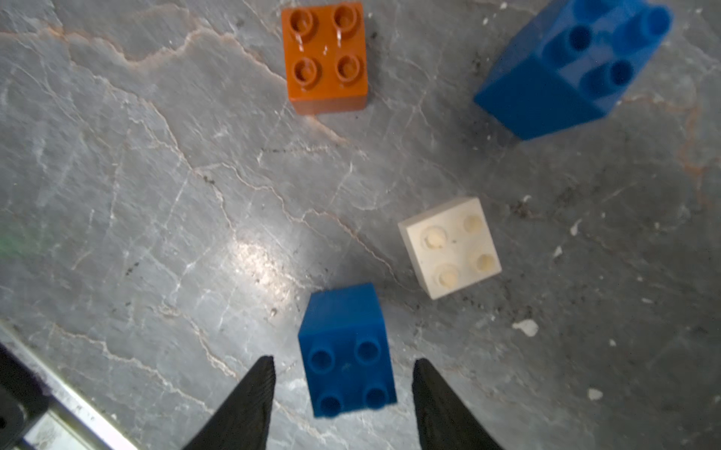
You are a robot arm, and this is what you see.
What's the spatial distance between the blue brick at x=343, y=319 and point x=103, y=194 in mm? Just the number.
121
how far between point x=467, y=66 and point x=172, y=124
Measure in mm. Just the number.
132
dist point x=201, y=213 to point x=614, y=268 in mm? Just the number.
198
Along the viewing direction, how far away is point x=103, y=194 in mm? Just the number.
116
Could you tell me how far apart point x=101, y=97 and point x=469, y=157 really are in mm? Just the number.
165
